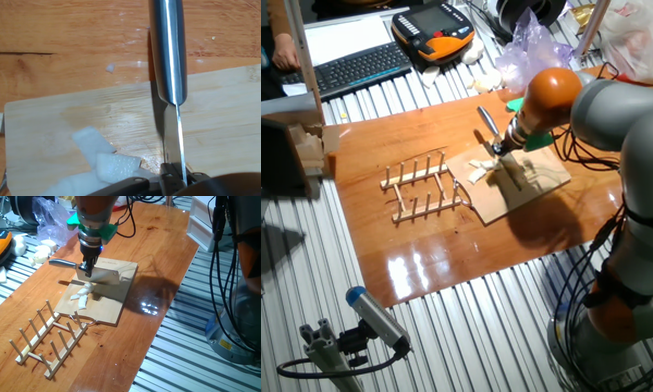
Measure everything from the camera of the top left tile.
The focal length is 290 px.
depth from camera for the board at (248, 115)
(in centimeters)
26.4 centimeters
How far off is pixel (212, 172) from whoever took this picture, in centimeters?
25.5 centimeters
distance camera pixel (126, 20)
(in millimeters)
315 millimeters
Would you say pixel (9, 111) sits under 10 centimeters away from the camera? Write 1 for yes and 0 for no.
0
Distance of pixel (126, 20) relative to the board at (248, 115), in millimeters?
156 millimeters
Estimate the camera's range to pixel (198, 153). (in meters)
0.259 meters
